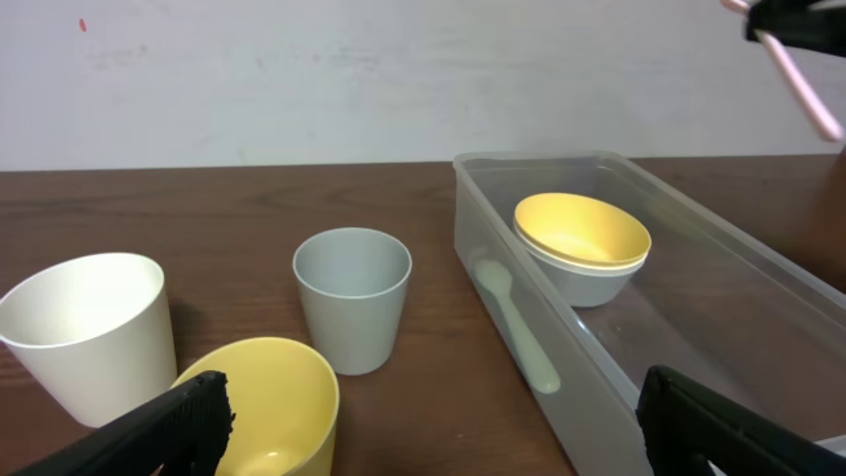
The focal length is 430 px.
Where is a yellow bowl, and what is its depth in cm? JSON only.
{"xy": [576, 226], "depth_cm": 42.0}
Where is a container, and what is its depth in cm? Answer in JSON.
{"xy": [721, 312], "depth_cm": 33.3}
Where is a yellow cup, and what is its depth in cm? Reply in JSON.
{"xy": [283, 394], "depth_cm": 23.3}
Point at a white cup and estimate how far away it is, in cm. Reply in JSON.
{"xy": [98, 362], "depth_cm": 22.1}
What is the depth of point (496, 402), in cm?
29.7
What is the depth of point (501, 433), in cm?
27.8
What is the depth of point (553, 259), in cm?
34.4
